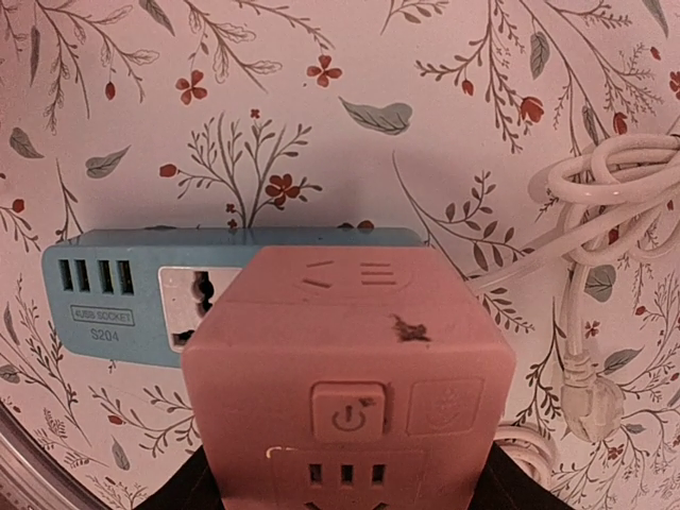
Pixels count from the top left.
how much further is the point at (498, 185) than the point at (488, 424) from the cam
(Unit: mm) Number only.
79
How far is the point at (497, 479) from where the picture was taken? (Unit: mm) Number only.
61
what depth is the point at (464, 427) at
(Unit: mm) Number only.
60
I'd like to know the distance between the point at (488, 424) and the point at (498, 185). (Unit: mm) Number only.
107
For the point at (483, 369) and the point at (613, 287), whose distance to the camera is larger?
point at (613, 287)
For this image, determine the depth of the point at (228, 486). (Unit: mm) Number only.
66
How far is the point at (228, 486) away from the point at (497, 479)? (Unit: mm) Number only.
58
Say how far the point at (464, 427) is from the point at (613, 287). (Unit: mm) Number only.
149
